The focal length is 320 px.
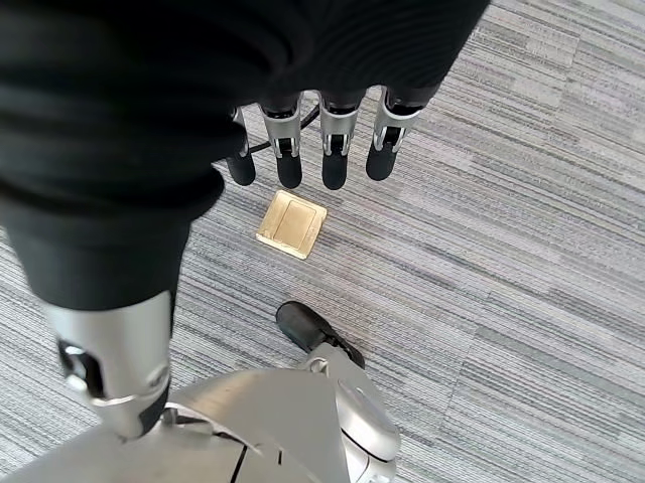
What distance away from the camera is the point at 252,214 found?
0.608 metres

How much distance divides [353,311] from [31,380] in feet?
1.966

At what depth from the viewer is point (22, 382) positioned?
0.577 metres

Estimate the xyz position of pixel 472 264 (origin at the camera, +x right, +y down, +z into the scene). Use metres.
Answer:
(0.305, 0.014, 0.590)

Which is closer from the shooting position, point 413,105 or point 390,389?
point 413,105

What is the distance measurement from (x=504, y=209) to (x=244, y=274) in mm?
502

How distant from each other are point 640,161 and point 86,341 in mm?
896

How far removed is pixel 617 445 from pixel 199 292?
796 mm

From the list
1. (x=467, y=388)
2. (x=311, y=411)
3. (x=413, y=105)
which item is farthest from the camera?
(x=467, y=388)

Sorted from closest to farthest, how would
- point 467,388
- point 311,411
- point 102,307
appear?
point 102,307, point 311,411, point 467,388

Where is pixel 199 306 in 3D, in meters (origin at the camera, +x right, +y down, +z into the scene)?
(-0.200, 0.092, 0.588)

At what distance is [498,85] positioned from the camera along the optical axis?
0.628m

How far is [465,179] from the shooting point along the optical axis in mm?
608

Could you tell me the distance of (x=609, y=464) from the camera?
54.6cm

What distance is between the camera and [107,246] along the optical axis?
0.063 meters

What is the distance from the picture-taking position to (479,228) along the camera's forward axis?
0.596 meters

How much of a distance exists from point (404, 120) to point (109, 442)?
174 mm

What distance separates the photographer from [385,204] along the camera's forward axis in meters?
0.607

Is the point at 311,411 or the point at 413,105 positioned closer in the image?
the point at 413,105

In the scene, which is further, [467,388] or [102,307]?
[467,388]

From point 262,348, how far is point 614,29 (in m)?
0.962

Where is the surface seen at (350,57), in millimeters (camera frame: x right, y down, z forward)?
(10, -44, 71)

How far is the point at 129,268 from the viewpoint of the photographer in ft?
0.221
